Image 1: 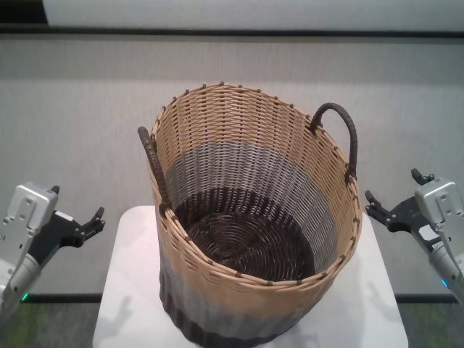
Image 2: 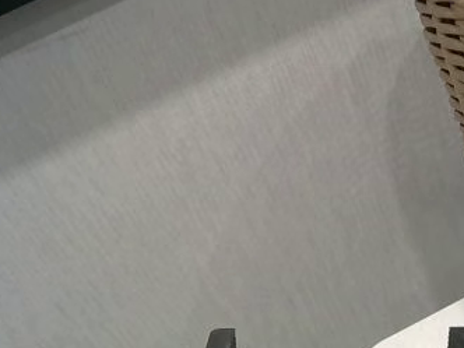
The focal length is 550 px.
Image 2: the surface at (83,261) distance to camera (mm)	568
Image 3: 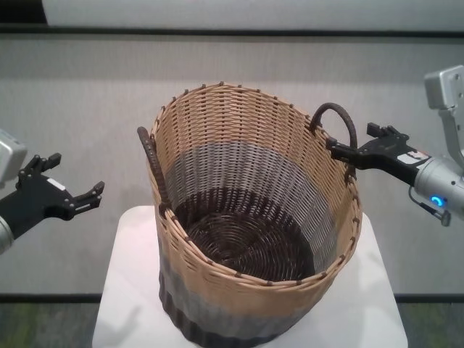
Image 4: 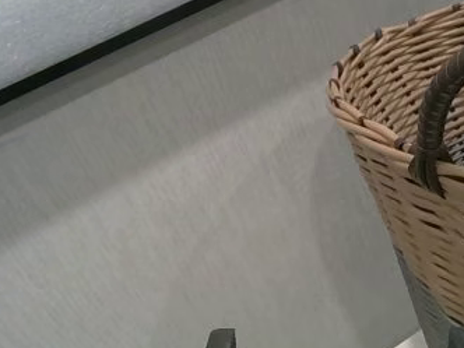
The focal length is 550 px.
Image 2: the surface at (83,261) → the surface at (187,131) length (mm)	170
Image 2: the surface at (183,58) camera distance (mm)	505
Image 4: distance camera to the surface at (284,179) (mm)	601
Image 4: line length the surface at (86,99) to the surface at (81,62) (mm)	47
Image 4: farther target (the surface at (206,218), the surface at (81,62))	surface at (206,218)
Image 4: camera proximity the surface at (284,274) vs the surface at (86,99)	surface at (86,99)
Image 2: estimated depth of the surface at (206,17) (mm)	493
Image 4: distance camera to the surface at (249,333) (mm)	657
